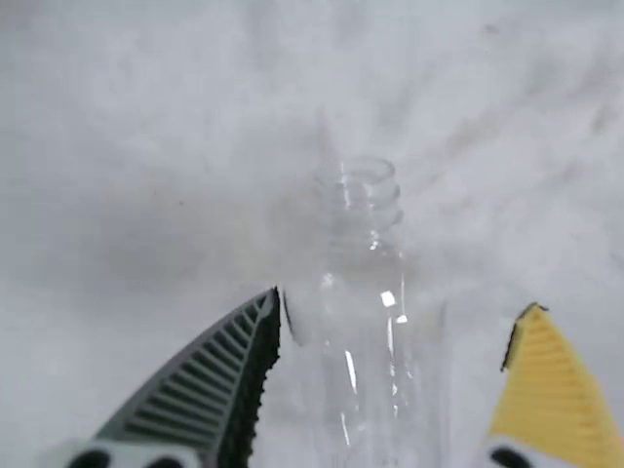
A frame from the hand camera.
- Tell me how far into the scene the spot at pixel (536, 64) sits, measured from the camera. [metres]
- ~0.109 metres.
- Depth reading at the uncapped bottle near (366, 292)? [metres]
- ~0.139 metres.
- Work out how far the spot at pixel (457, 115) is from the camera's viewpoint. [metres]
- ~0.114 metres.
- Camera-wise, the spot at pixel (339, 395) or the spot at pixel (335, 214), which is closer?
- The spot at pixel (335, 214).
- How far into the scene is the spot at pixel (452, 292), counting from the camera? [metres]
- ~0.140 metres.
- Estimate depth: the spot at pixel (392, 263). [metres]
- ~0.135 metres.
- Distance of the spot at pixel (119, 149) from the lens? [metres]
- ~0.118 metres.
